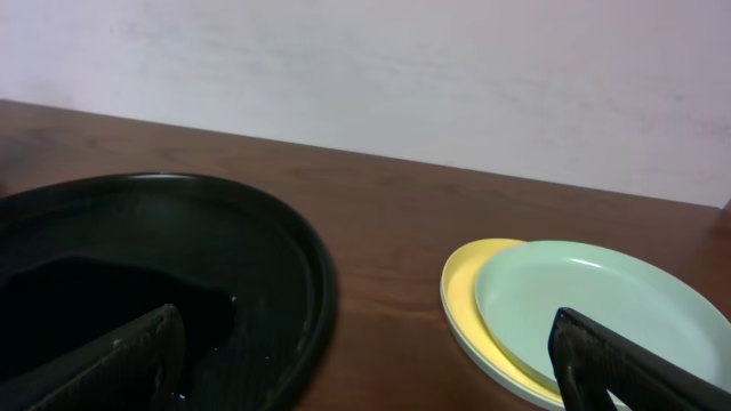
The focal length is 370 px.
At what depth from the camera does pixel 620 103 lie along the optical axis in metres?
0.534

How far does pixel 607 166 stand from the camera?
0.586m

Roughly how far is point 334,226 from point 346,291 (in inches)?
4.01

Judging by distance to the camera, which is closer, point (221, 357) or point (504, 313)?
point (221, 357)

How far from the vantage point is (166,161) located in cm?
51.0

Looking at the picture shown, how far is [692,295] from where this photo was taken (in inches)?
13.40

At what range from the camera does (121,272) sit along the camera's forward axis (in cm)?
32.2

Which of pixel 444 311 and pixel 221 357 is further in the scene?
pixel 444 311

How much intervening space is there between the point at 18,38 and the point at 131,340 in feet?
2.466

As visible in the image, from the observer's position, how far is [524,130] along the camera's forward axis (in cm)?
56.7

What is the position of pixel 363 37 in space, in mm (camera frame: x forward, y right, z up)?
(515, 2, 233)

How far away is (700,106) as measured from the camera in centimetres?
52.6

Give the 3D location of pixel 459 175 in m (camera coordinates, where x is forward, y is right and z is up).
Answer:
(0.581, 0.153, 0.045)

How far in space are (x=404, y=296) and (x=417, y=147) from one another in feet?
1.023

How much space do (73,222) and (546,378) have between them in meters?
0.448

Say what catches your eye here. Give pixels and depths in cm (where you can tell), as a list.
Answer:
- pale yellow plate [467, 284]: 34.1 cm
- pale mint-blue plate [594, 314]

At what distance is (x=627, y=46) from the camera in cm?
49.4

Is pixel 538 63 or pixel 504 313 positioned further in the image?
pixel 538 63
